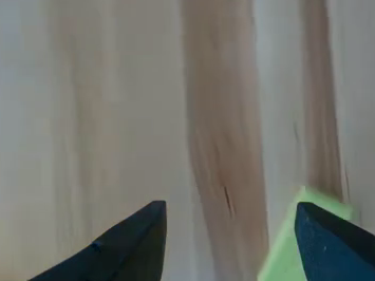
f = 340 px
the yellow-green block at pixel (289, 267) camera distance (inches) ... 8
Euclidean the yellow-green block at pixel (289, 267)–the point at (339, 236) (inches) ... 5
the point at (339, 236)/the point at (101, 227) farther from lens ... point at (101, 227)
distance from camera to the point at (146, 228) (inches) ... 3
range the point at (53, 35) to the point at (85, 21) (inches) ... 1
